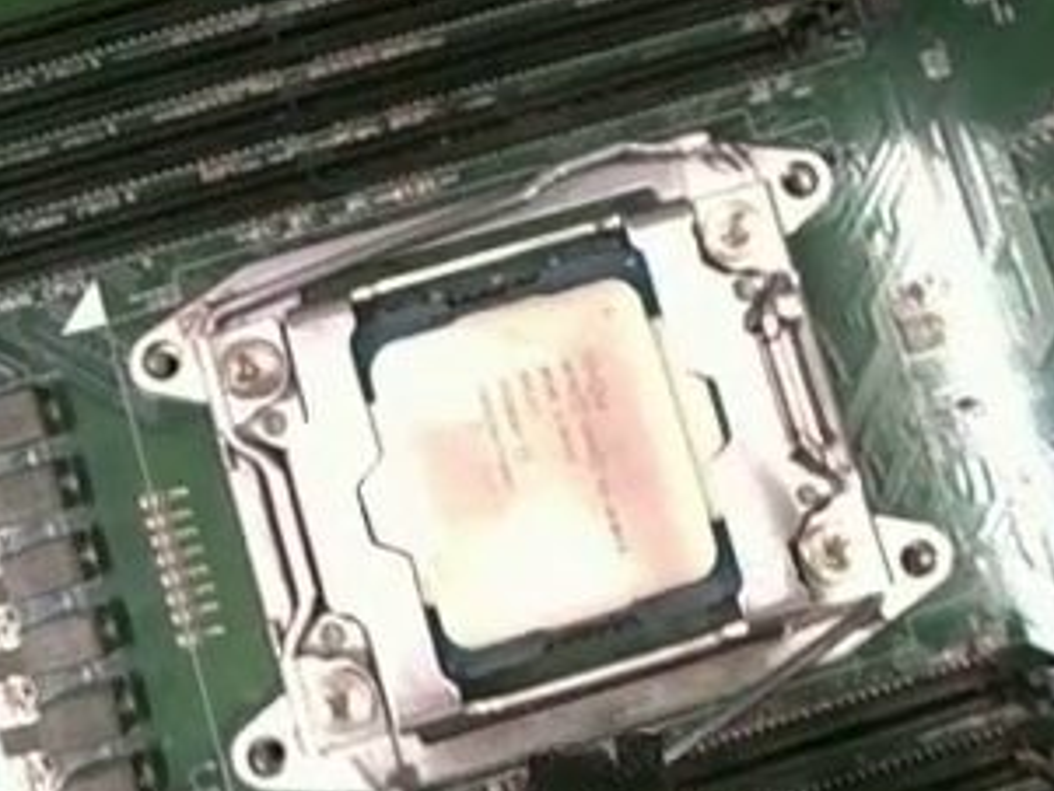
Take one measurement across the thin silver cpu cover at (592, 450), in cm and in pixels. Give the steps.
Physical span ≈ 8.2 cm
Endpoints: (255, 558), (825, 376)
Span in pixels = √((825 − 255)² + (558 − 376)²) = 598 px
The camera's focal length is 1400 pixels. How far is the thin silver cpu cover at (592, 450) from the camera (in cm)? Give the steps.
Depth = focal length × physical span / span in pixels = 1400 × 8.2 / 598 = 19.2 cm
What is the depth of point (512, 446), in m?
0.188
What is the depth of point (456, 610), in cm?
18.5
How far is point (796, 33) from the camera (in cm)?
19.6
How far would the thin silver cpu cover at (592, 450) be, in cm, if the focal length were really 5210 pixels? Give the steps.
Depth = focal length × physical span / span in pixels = 5210 × 8.2 / 598 = 71.4 cm
